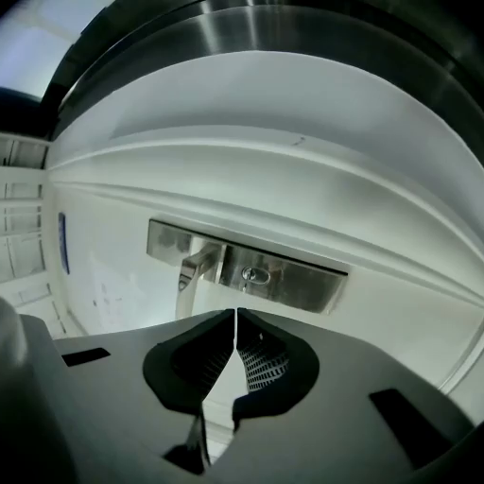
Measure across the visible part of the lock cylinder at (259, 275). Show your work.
True size: about 3.6 cm
Endpoints: (242, 275), (269, 275)
Size in pixels = 269 - 242 = 27 px
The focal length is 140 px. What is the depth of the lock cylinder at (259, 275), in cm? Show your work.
Depth = focal length * true size / size in pixels = 140 * 3.6 / 27 = 18.7 cm
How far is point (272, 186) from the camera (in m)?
0.130
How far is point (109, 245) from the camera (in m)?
0.290
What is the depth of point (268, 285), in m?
0.179
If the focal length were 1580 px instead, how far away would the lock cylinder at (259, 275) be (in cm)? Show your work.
Depth = focal length * true size / size in pixels = 1580 * 3.6 / 27 = 210.7 cm
